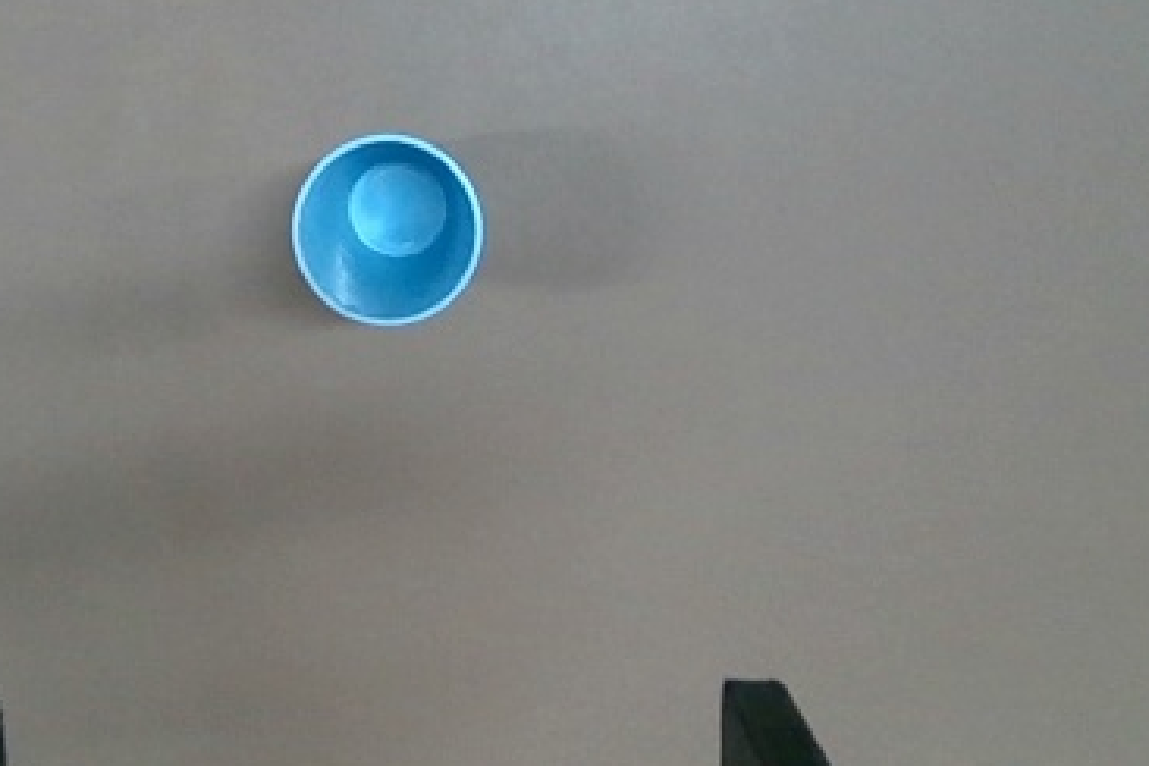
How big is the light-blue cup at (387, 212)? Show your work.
Actual size ≈ 8.6 cm
Edges: (387, 136), (387, 324)
Apparent size = 324 − 136 = 188 px
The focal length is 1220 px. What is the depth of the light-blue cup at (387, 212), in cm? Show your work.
Depth = focal length × actual size ÷ apparent size = 1220 × 8.6 ÷ 188 = 55.8 cm
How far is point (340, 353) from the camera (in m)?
0.61
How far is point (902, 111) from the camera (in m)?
0.59
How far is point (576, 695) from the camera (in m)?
0.64
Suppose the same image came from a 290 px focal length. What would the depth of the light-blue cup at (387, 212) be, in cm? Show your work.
Depth = focal length × actual size ÷ apparent size = 290 × 8.6 ÷ 188 = 13.3 cm
